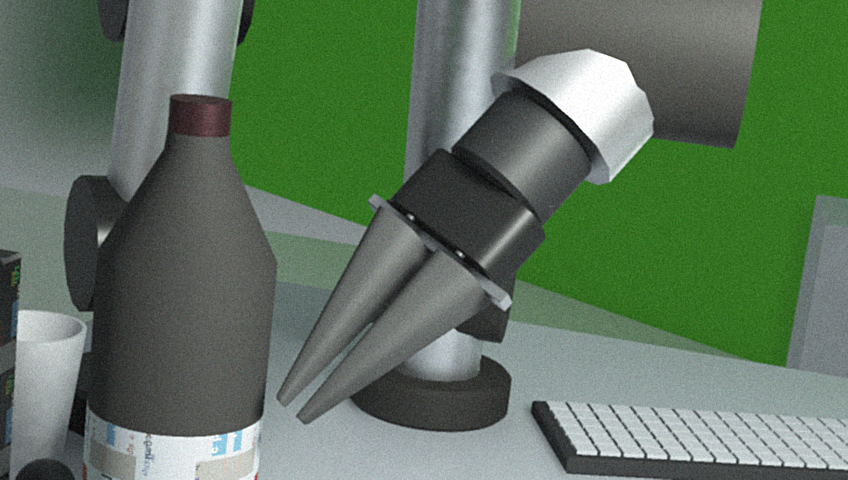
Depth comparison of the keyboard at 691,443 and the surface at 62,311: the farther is the surface at 62,311.
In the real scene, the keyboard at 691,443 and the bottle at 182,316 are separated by 60.7cm, point to point.
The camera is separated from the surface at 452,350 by 118.8cm.
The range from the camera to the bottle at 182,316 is 67.5cm.
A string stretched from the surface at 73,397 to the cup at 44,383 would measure 4.2cm.
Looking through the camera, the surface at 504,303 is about 69.5cm away.
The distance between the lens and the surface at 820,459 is 116.8cm.
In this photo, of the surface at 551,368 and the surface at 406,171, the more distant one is the surface at 551,368.
